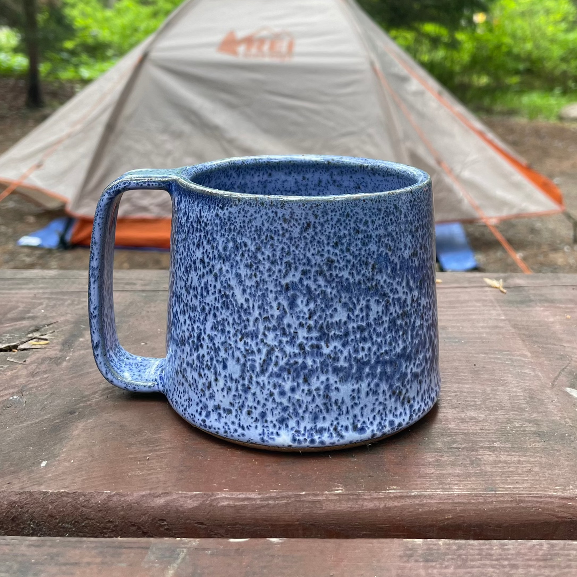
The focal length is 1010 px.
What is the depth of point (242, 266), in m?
0.331
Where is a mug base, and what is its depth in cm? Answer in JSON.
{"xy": [316, 448], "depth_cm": 34.2}
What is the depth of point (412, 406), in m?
0.353
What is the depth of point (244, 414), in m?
0.341
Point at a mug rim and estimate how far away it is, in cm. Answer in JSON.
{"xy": [304, 157], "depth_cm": 38.9}
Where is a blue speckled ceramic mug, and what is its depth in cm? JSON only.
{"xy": [285, 300], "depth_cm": 32.8}
